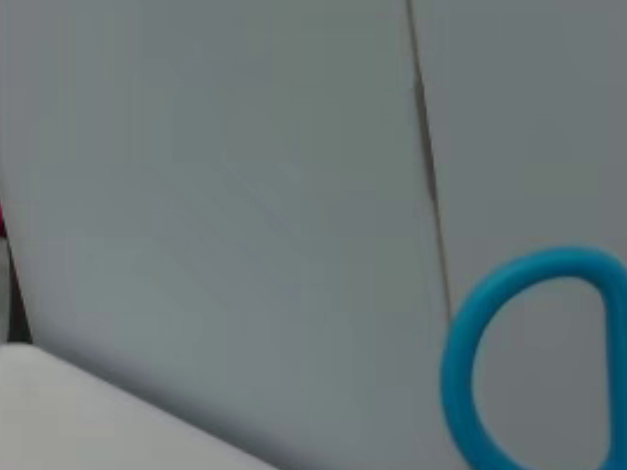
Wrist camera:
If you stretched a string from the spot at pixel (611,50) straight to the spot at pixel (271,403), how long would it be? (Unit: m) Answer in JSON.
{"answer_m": 0.299}

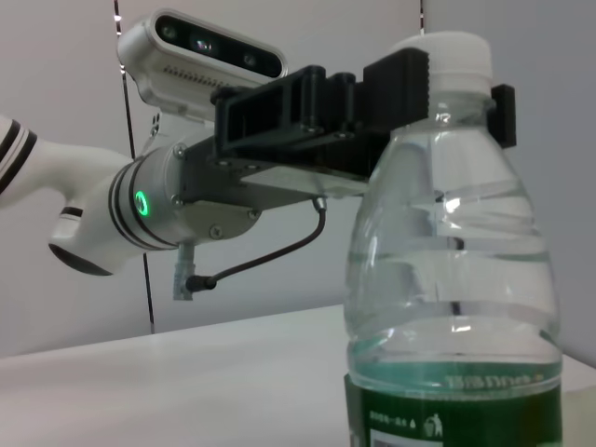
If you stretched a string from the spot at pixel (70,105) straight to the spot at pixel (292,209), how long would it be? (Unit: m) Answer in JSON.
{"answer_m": 0.308}

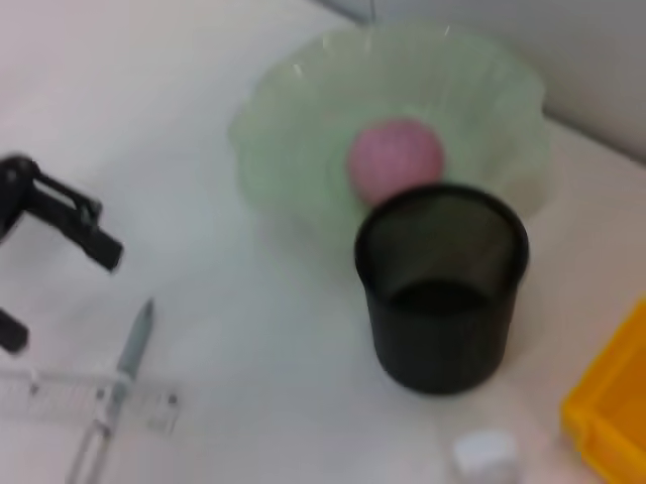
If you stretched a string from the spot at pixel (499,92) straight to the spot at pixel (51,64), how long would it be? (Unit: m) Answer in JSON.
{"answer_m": 0.436}

